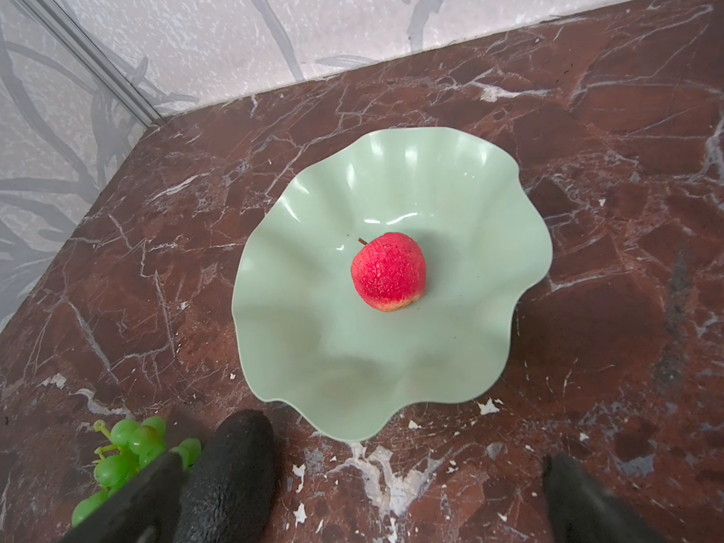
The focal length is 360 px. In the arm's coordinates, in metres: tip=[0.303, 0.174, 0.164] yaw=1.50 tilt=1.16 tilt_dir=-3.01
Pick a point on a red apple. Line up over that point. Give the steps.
Red apple: at (390, 268)
Going straight down, the gripper lands at: (465, 513)
Offset right in the picture ≈ -0.017 m
Offset up in the picture ≈ 0.131 m
Picture right, in the arm's axes = (cos(yaw), sin(yaw)) = (cos(1.50), sin(1.50)) = (0.071, 0.997)
Picture up, in the arm's axes = (-sin(yaw), cos(yaw)) = (-0.997, 0.071)
Move = offset right × picture right + offset up × picture up = -0.017 × (0.071, 0.997) + 0.131 × (-0.997, 0.071) = (-0.132, -0.008) m
New position = tip + move = (0.303, 0.174) + (-0.132, -0.008) = (0.171, 0.166) m
Distance to move = √((-0.132)² + (-0.008)²) = 0.132 m
Lined up to begin with (within 0.02 m)? 0.132 ≥ 0.02, so no
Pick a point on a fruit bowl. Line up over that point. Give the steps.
Fruit bowl: at (351, 362)
Going straight down, the gripper lands at: (465, 513)
Offset right in the picture ≈ -0.068 m
Offset up in the picture ≈ 0.093 m
Picture right, in the arm's axes = (cos(yaw), sin(yaw)) = (cos(1.50), sin(1.50)) = (0.071, 0.997)
Picture up, in the arm's axes = (-sin(yaw), cos(yaw)) = (-0.997, 0.071)
Move = offset right × picture right + offset up × picture up = -0.068 × (0.071, 0.997) + 0.093 × (-0.997, 0.071) = (-0.098, -0.061) m
New position = tip + move = (0.303, 0.174) + (-0.098, -0.061) = (0.205, 0.113) m
Distance to move = √((-0.098)² + (-0.061)²) = 0.115 m
Lined up to begin with (within 0.02 m)? 0.115 ≥ 0.02, so no
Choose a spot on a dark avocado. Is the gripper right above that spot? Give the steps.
Dark avocado: at (233, 478)
Going straight down, the gripper lands at: (465, 513)
Offset right in the picture ≈ -0.131 m
Offset up in the picture ≈ 0.020 m
Picture right, in the arm's axes = (cos(yaw), sin(yaw)) = (cos(1.50), sin(1.50)) = (0.071, 0.997)
Picture up, in the arm's axes = (-sin(yaw), cos(yaw)) = (-0.997, 0.071)
Move = offset right × picture right + offset up × picture up = -0.131 × (0.071, 0.997) + 0.020 × (-0.997, 0.071) = (-0.029, -0.129) m
New position = tip + move = (0.303, 0.174) + (-0.029, -0.129) = (0.274, 0.045) m
Distance to move = √((-0.029)² + (-0.129)²) = 0.132 m
Lined up (within 0.02 m)? 0.132 ≥ 0.02, so no
